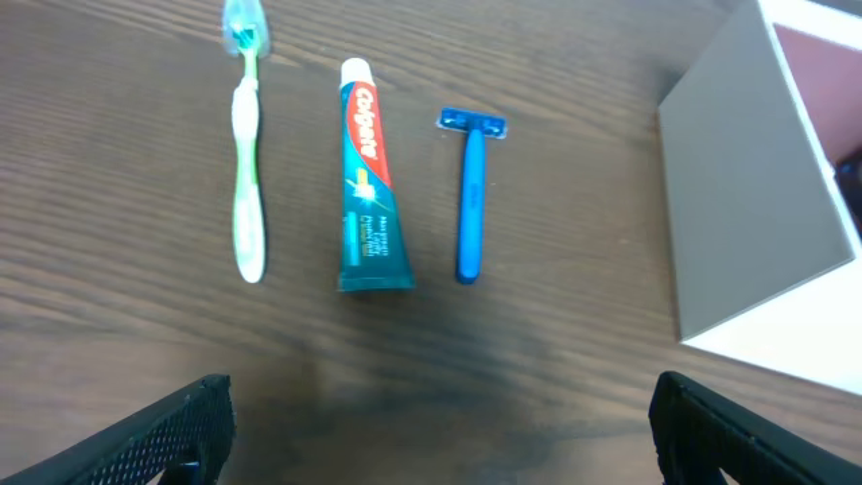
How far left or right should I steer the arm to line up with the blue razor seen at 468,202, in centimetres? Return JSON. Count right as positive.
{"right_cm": 1.8}
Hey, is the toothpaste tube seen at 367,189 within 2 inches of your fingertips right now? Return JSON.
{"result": false}
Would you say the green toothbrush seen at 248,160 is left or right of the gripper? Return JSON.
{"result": "left"}
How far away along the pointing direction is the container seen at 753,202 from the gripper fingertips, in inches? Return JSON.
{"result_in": 4.5}
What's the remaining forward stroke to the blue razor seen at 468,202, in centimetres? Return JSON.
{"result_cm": 14.6}
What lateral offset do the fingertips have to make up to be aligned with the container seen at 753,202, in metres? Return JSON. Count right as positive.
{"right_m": 0.146}
